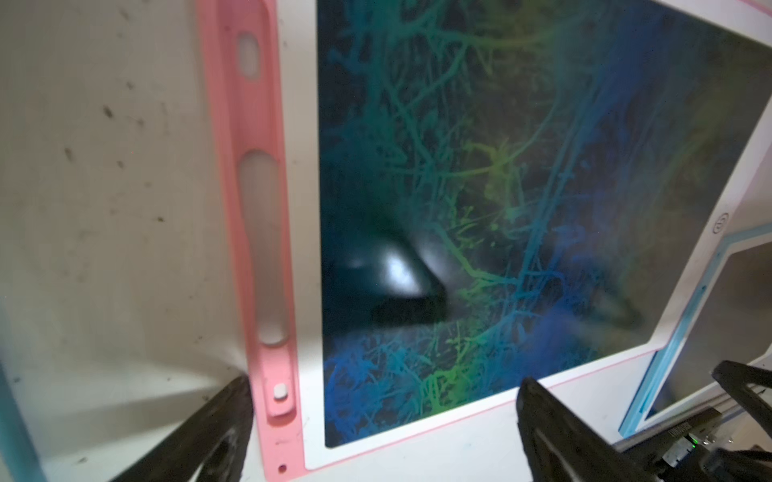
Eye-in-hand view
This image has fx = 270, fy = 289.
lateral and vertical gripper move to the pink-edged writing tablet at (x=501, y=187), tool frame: Right: 4.4 centimeters / up: 5.9 centimeters
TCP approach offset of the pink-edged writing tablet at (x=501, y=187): 3.6 centimeters
